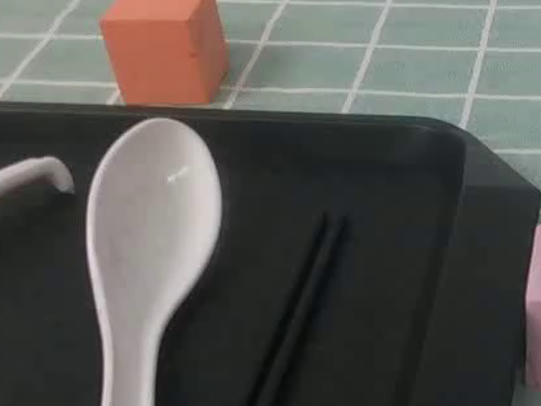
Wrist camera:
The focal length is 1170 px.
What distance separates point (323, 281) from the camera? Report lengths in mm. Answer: Approx. 370 millimeters.
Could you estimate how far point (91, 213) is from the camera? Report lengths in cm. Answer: Approx. 37 centimeters.
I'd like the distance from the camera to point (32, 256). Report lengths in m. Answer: Approx. 0.40 meters.
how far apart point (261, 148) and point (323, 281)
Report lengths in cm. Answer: Approx. 8 centimeters.
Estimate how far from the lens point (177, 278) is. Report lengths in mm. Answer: Approx. 372 millimeters.
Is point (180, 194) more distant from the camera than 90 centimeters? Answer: No.
